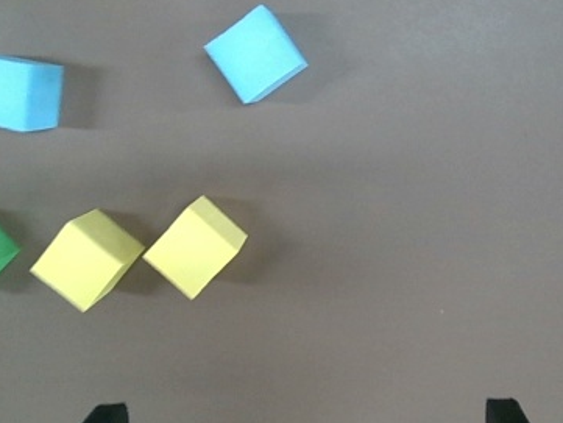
Is the yellow cube at (89,255) positioned on the right or on the left of the light blue block at (256,55), as seen in the image? left
Looking at the gripper camera image, is the light blue block at (256,55) narrower than 100 millimeters? Write 1 for yes and 0 for no. 1
Based on the image, is the yellow cube at (89,255) less than 92 millimeters across? Write 1 for yes and 0 for no. 1
In the image, should the yellow cube at (89,255) move up or down to reach the light blue block at (256,55)? up
